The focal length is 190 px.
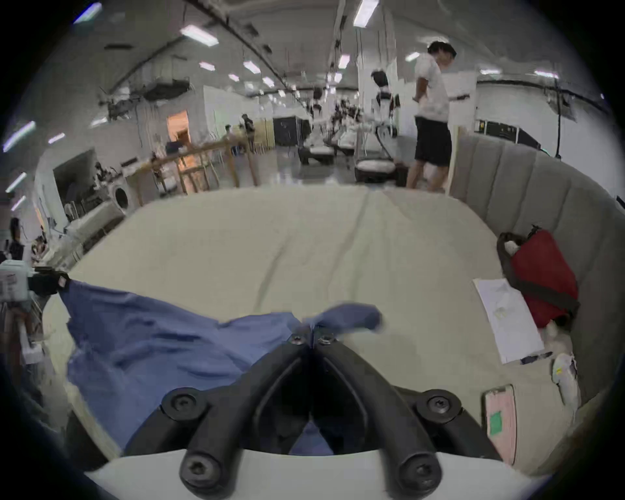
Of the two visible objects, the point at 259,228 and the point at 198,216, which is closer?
the point at 259,228

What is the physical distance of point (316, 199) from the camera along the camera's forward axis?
0.71m

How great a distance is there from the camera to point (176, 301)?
1.034 ft

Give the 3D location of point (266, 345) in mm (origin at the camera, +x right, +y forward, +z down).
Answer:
(-54, 195, 112)

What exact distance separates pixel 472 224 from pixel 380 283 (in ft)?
1.67

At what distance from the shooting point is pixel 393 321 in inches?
10.74

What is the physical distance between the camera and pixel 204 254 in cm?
44.8

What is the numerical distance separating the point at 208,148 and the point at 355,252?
1.76 meters

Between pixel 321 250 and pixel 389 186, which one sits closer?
pixel 321 250

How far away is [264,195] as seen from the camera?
2.600 feet

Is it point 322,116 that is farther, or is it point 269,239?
point 322,116

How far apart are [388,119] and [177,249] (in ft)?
7.34

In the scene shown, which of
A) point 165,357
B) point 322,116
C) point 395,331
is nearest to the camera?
point 165,357

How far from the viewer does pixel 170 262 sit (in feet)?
1.40

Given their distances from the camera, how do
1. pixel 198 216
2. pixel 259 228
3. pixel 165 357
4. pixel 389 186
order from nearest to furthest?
pixel 165 357, pixel 259 228, pixel 198 216, pixel 389 186

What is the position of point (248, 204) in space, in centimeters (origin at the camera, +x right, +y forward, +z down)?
(-26.0, 71.2, -18.6)

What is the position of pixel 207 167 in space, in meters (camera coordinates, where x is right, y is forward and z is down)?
(-1.805, 2.634, -1.415)

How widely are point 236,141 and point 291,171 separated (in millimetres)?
1945

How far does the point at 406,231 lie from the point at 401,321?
12.11 inches

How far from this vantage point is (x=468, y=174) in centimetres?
58.3

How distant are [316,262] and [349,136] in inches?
182.02

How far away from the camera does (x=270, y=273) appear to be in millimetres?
382

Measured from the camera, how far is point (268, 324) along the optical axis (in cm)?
22.3
